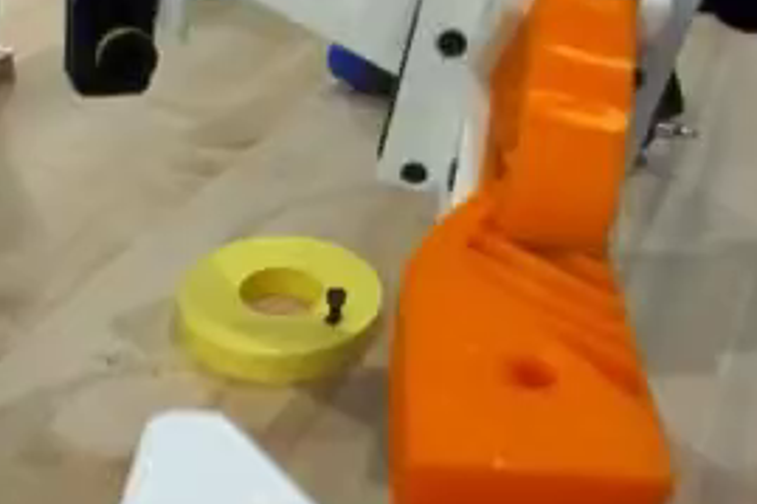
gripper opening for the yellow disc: 8.5 cm.
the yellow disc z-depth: 46.7 cm.
